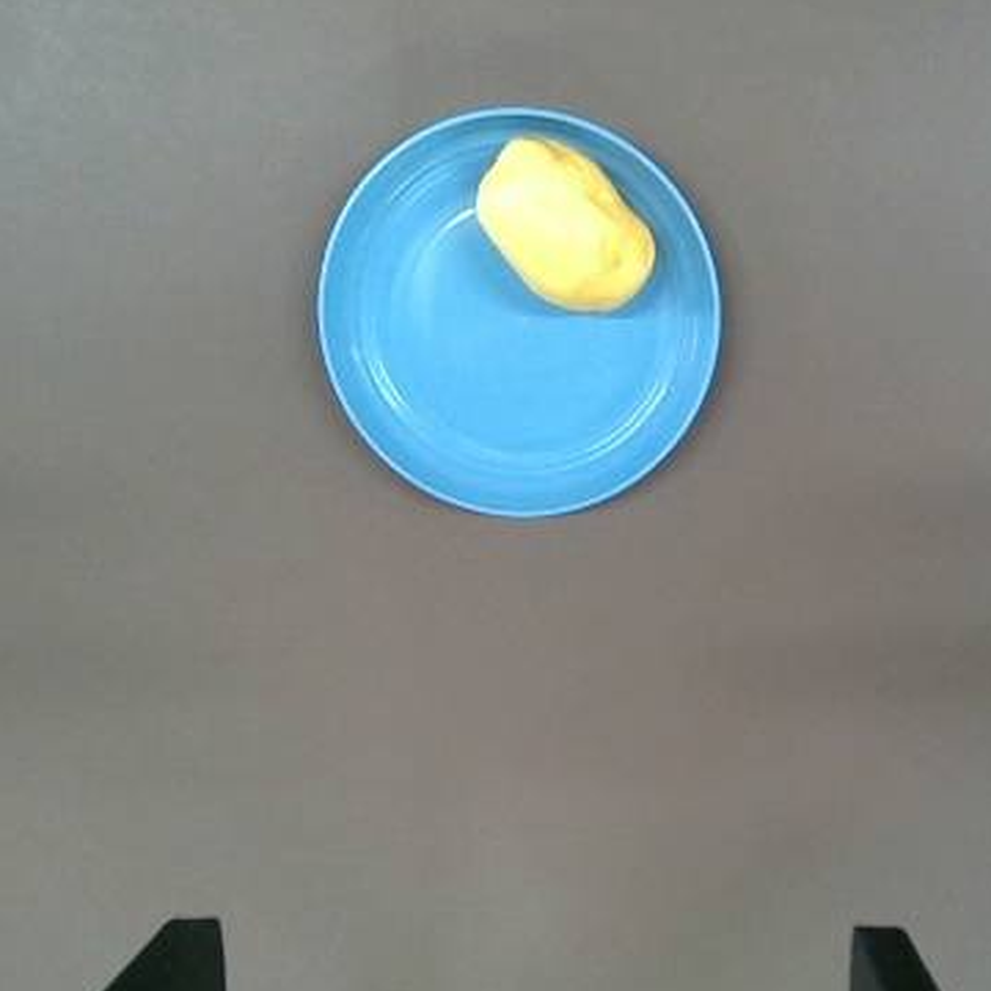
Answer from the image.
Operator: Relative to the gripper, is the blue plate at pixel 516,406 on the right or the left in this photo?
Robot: left
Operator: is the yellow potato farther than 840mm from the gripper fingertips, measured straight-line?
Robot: nope
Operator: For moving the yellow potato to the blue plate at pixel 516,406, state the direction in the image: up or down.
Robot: down
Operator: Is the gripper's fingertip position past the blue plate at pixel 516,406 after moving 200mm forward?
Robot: nope
